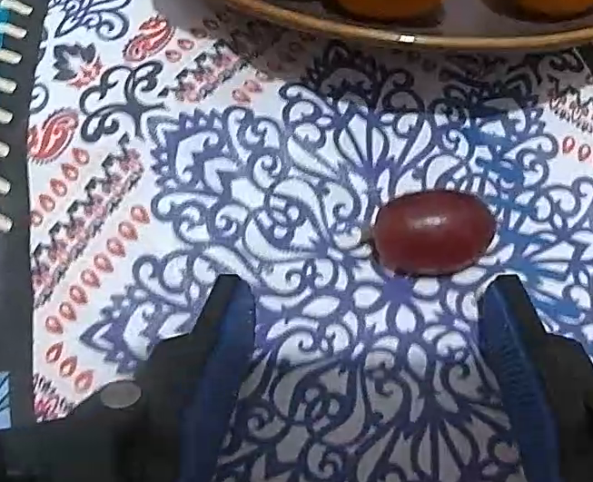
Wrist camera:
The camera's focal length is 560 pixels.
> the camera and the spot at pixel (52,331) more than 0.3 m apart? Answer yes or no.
No.
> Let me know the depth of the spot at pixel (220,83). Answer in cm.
14.3 cm.
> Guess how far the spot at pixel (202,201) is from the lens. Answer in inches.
5.3 in.
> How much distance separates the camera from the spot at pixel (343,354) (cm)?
12.2 cm.
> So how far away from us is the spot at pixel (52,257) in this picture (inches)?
5.2 in.
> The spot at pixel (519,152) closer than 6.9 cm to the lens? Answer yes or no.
No.
